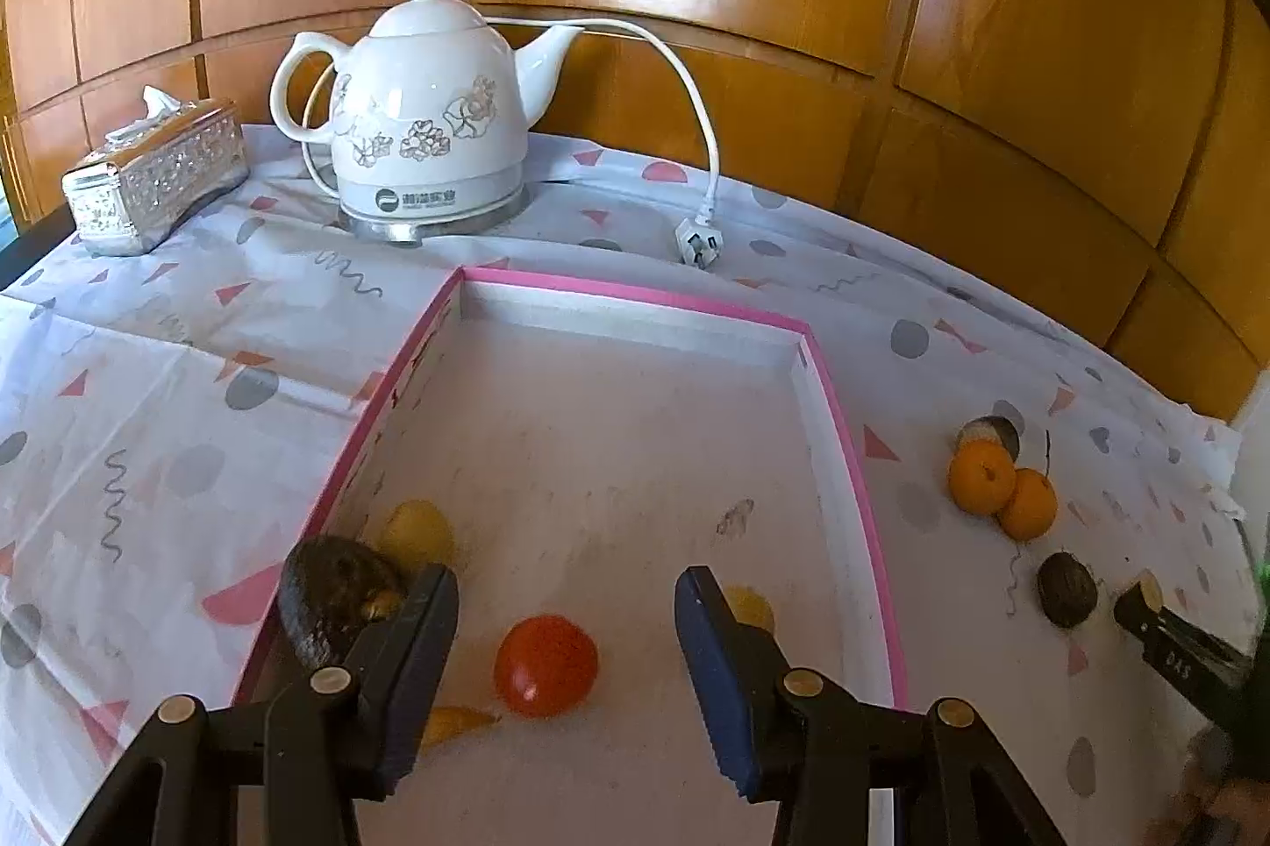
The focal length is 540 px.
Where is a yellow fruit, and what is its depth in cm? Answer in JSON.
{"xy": [417, 536], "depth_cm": 16.8}
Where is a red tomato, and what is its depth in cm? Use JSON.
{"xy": [545, 665], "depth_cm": 13.6}
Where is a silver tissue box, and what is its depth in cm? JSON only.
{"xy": [153, 179], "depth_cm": 32.6}
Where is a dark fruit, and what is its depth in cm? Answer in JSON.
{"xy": [337, 604], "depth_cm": 12.8}
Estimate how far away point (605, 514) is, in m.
0.200
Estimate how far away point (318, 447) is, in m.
0.214
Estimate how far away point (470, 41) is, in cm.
28.2
